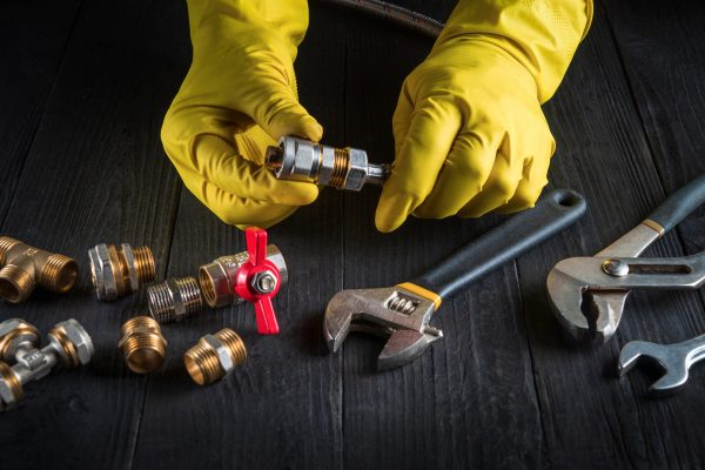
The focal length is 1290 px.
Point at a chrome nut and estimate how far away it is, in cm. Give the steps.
Position in the image: (102, 273)
Edge pixels: (96, 244), (108, 299)
Span in the image = √((108 - 96)² + (299 - 244)²) = 56 px
True span ≈ 4.1 cm
Depth = focal length × true span / span in the image = 1290 × 4.1 / 56 = 94.4 cm
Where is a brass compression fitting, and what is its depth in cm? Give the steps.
Position in the image: (323, 165)
Edge pixels: (267, 154), (387, 175)
Span in the image = √((387 - 267)² + (175 - 154)²) = 122 px
True span ≈ 8.7 cm
Depth = focal length × true span / span in the image = 1290 × 8.7 / 122 = 92.0 cm
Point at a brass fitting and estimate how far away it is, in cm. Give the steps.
Position in the image: (227, 274)
Edge pixels: (201, 289), (283, 256)
Span in the image = √((283 - 201)² + (289 - 256)²) = 88 px
True span ≈ 6.6 cm
Depth = focal length × true span / span in the image = 1290 × 6.6 / 88 = 96.8 cm
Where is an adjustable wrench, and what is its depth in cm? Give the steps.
Position in the image: (443, 282)
Edge pixels: (333, 350), (582, 197)
Span in the image = √((582 - 333)² + (350 - 197)²) = 292 px
True span ≈ 22.1 cm
Depth = focal length × true span / span in the image = 1290 × 22.1 / 292 = 97.6 cm
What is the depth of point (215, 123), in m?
1.01
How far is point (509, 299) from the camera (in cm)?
100.4
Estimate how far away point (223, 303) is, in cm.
97.5
